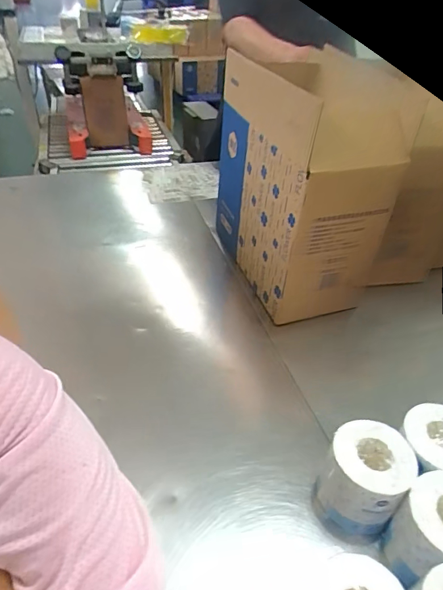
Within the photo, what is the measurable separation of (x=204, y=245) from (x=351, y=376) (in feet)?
1.608

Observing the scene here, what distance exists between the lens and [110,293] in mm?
941

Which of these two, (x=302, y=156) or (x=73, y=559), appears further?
(x=302, y=156)

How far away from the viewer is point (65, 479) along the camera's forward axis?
0.238 meters

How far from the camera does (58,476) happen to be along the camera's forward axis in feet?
0.777

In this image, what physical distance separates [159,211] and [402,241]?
2.282 feet

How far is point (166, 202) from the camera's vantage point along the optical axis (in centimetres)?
126.6

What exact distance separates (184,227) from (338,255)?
0.526m

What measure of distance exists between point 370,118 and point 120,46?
1.508 m

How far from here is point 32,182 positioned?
1237mm

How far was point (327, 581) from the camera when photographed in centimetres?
39.8

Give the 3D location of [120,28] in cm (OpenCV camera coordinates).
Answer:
(-49.8, -132.1, 205.3)

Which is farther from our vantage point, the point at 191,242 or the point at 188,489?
the point at 191,242

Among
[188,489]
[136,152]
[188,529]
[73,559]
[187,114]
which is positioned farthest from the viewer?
[187,114]

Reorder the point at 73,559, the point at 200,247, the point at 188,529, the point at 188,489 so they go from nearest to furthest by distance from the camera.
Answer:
1. the point at 73,559
2. the point at 188,529
3. the point at 188,489
4. the point at 200,247

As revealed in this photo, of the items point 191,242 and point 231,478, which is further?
point 191,242

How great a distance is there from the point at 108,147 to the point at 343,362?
176.7 centimetres

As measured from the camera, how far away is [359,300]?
909 millimetres

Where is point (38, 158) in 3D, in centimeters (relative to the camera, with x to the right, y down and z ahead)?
(-87.7, -65.4, 198.7)

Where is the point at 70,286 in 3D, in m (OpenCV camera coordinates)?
(-0.341, -0.019, 0.938)

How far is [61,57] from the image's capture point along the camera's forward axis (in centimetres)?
174.9

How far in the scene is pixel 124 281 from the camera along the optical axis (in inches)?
37.86

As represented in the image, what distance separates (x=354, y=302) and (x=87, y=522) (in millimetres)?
764
